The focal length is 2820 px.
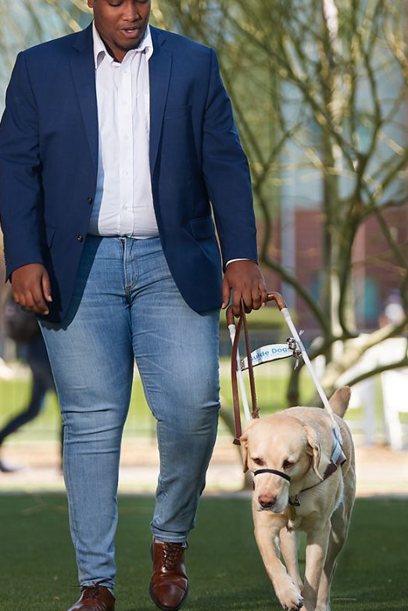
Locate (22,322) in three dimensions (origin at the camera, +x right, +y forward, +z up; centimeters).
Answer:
(-152, 2353, -14)

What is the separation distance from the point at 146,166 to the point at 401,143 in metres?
28.2

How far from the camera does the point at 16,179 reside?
9.30m

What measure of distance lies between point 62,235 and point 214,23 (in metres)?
10.5

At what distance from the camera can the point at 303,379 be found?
46.3m

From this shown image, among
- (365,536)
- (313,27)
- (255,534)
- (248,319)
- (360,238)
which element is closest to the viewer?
(255,534)

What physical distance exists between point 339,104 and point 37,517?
4535mm

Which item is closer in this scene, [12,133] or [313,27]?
[12,133]

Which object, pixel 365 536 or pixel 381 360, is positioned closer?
pixel 365 536

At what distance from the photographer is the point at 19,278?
9131 millimetres

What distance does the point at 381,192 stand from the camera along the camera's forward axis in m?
20.0

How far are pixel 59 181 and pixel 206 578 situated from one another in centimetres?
321

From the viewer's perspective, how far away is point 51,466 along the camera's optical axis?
26803 mm

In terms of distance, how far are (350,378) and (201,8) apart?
357 inches

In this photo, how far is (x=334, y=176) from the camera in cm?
2226

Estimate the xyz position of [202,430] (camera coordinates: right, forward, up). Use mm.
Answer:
(-7, 9526, -424)

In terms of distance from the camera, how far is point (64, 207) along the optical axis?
920 cm

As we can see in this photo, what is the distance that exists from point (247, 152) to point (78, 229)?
35.7 feet

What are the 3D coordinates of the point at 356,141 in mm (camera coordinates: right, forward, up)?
(1037, 19230, 1123)

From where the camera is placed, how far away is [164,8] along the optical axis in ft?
62.1

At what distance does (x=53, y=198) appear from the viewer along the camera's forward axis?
9294mm

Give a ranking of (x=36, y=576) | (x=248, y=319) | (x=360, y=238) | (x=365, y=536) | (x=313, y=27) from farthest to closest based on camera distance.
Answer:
(x=360, y=238), (x=248, y=319), (x=313, y=27), (x=365, y=536), (x=36, y=576)

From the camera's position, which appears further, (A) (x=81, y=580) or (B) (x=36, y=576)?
(B) (x=36, y=576)
